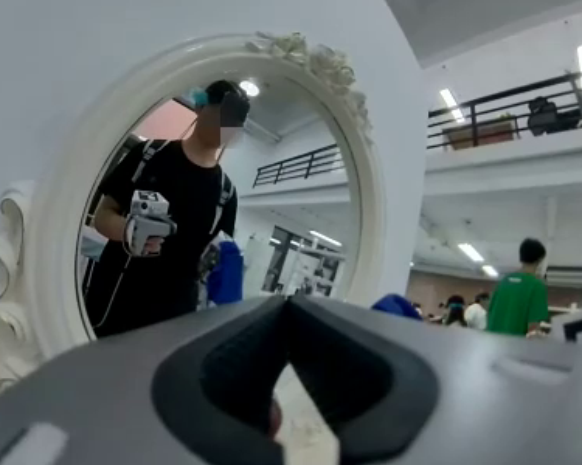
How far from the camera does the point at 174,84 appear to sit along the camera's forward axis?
232 millimetres

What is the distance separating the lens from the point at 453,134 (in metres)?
2.522

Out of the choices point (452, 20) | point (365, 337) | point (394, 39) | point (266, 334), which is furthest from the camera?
point (452, 20)

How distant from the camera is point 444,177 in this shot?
7.551ft

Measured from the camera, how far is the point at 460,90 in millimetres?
3481

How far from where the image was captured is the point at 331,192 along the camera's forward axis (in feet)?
12.319

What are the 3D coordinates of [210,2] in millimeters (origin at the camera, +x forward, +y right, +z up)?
(243, -126, 355)

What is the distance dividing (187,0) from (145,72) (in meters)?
0.162

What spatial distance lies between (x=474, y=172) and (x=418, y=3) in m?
2.944

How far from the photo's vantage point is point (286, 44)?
0.955 ft

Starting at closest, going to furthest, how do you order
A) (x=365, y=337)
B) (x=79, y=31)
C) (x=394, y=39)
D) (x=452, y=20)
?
(x=365, y=337)
(x=79, y=31)
(x=394, y=39)
(x=452, y=20)

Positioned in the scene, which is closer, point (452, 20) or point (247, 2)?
point (247, 2)

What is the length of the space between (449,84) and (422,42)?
1.260 meters

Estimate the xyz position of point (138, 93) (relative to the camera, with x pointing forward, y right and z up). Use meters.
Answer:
(0.202, -0.173, 0.150)

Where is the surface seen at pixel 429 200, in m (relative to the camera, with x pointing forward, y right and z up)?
(2.727, 1.745, 0.343)

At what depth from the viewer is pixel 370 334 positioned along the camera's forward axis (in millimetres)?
79

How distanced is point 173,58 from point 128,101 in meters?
0.081

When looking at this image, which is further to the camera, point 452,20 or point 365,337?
point 452,20

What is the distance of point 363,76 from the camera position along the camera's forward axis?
47.5 cm

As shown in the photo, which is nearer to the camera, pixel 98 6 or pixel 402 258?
pixel 98 6

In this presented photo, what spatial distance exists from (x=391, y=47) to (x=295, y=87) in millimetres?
507

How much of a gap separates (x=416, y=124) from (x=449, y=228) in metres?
3.930

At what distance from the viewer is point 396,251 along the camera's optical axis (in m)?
0.578
